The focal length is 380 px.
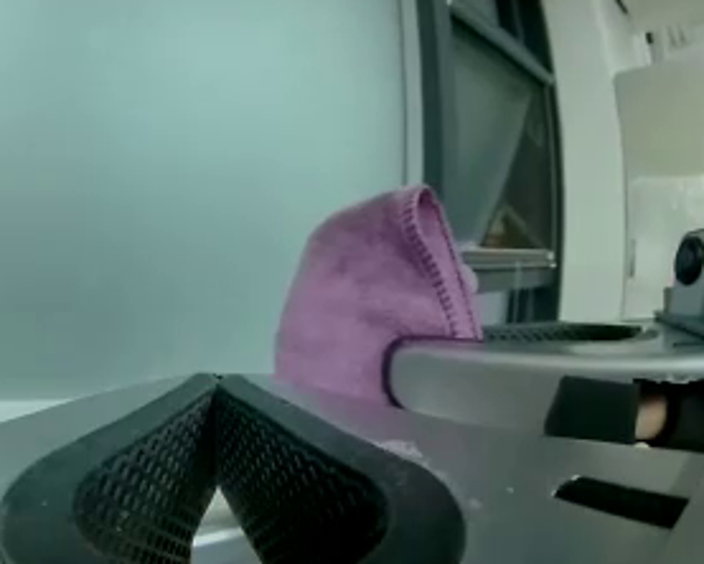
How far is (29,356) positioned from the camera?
0.494 m

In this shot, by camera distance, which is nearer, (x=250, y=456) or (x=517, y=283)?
(x=250, y=456)

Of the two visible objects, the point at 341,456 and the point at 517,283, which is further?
the point at 517,283

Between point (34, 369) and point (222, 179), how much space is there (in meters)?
0.494

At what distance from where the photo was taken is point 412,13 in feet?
3.266

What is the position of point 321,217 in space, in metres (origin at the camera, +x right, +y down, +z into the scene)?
(-0.065, -0.146, 0.882)

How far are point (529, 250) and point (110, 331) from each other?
1.453 m

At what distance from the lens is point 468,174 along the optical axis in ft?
4.220

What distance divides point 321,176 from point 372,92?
0.297 metres

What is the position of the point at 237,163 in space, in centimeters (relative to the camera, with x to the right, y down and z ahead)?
(-21.7, -23.1, 70.9)

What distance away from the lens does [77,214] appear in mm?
510

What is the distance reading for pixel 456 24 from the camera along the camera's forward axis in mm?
1107

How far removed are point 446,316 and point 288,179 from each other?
71.3 cm

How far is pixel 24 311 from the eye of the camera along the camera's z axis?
1.560 feet

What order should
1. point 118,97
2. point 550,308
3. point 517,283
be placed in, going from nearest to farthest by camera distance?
point 118,97, point 517,283, point 550,308

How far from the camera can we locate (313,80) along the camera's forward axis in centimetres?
81.6

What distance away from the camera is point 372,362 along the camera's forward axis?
0.147 meters
